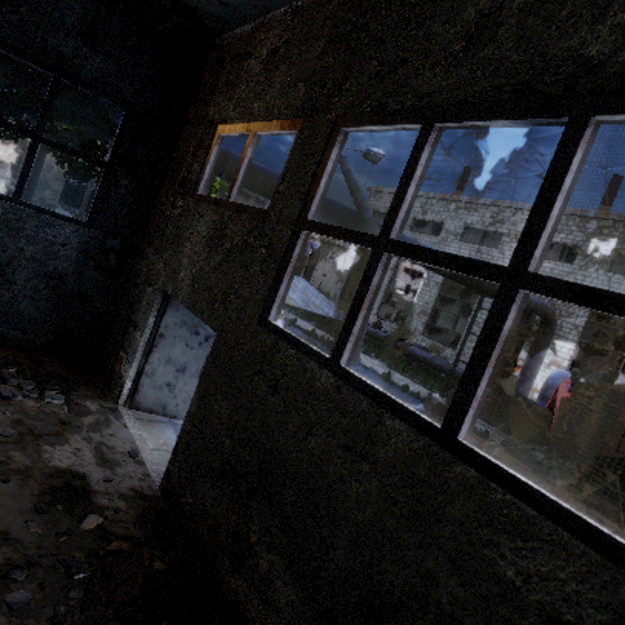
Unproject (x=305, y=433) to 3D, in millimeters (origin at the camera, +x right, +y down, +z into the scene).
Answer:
(-88, 1078, 4549)

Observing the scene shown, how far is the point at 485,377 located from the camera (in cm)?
346

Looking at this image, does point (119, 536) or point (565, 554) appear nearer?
point (565, 554)

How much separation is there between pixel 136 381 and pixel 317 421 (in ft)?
16.3

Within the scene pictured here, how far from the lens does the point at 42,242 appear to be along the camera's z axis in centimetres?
842

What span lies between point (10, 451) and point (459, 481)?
5262mm

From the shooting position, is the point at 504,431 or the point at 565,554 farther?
the point at 504,431

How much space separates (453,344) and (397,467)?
45091 mm

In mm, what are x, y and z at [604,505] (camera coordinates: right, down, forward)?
(5810, 3868, 11114)

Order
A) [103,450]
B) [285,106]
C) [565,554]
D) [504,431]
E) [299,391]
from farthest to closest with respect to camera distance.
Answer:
[504,431], [103,450], [285,106], [299,391], [565,554]

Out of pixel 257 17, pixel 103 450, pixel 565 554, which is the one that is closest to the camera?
pixel 565 554

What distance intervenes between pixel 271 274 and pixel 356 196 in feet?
28.2

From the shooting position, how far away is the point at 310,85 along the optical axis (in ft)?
19.5

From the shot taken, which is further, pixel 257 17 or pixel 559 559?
pixel 257 17

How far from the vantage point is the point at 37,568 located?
436 centimetres

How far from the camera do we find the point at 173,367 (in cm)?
852

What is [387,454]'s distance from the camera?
12.6ft

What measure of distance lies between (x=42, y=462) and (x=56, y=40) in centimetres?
677

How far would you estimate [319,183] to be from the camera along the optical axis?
5.37 m

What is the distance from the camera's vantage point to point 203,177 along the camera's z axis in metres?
7.97

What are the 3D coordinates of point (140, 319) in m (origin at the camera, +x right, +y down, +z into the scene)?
(-3.07, 0.12, 8.46)

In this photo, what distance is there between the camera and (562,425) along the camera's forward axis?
1292 centimetres

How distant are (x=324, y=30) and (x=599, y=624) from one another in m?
6.16
